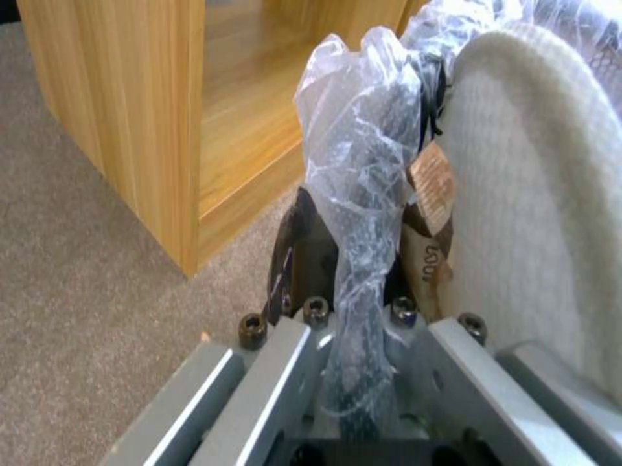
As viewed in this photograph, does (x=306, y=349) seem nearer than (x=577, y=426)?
No

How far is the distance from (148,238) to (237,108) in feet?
0.922

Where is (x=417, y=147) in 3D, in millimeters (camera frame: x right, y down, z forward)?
(41, -25, 120)

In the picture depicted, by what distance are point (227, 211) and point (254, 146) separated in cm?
14.0

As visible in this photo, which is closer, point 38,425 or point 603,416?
point 603,416

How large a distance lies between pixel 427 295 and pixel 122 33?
1.283 feet

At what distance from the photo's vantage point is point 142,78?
36.2 cm

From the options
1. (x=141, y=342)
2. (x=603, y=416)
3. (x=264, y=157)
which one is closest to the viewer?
(x=603, y=416)

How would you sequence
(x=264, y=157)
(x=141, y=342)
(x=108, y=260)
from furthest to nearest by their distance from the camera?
(x=264, y=157) > (x=108, y=260) > (x=141, y=342)

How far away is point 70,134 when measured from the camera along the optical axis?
22.06 inches

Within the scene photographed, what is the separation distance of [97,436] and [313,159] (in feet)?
1.275

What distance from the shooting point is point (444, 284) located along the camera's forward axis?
128 mm

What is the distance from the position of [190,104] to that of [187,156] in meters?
0.053

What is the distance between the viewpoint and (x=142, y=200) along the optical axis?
1.588 feet

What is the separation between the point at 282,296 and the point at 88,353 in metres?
0.395

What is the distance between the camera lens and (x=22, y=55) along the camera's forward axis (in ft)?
2.116

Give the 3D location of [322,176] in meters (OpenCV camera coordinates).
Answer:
(0.005, -0.017, 0.121)

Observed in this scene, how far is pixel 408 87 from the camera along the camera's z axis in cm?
11.5

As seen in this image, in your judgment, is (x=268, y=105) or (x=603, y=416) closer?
(x=603, y=416)

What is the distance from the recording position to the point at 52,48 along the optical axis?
1.541 feet

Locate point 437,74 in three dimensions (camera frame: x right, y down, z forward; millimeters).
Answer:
(50, -47, 123)

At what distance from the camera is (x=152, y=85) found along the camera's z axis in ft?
1.167

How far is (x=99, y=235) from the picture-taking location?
484 millimetres
